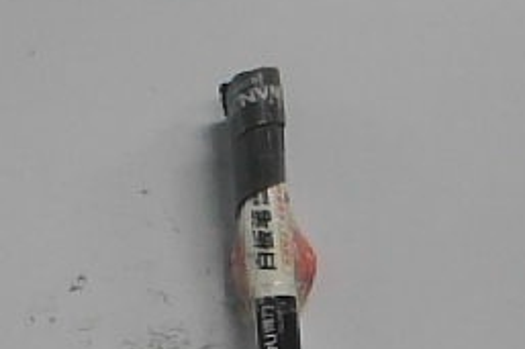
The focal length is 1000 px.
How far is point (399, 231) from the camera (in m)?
0.355
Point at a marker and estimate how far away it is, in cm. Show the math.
Pixel: (274, 264)
Endpoints: (233, 275), (315, 269)
Span in the image = √((315 - 233)² + (275 - 269)²) = 82 px
Actual span ≈ 2.8 cm
Depth = focal length · actual span / span in the image = 1000 · 2.8 / 82 = 34.1 cm
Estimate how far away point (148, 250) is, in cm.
35.6
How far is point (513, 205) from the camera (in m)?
0.356
